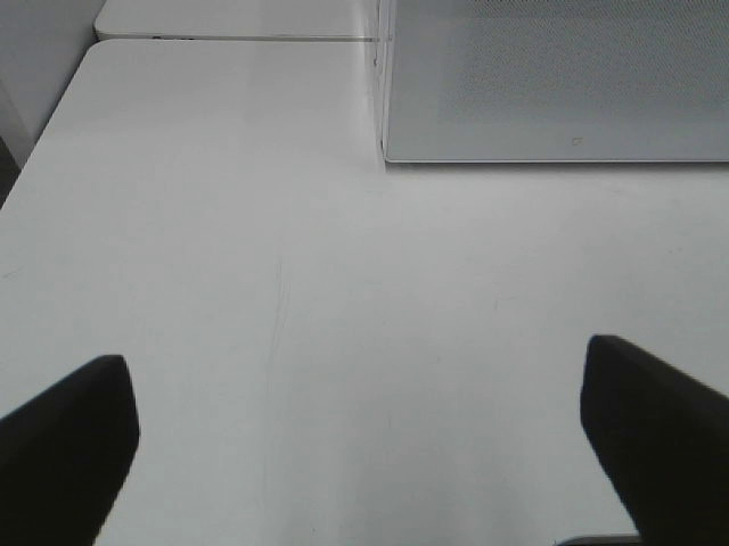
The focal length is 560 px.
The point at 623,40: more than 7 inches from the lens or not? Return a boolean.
True
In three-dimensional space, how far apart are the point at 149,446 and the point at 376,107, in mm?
392 millimetres
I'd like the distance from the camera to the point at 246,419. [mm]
370 millimetres
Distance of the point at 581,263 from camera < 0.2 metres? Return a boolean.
False
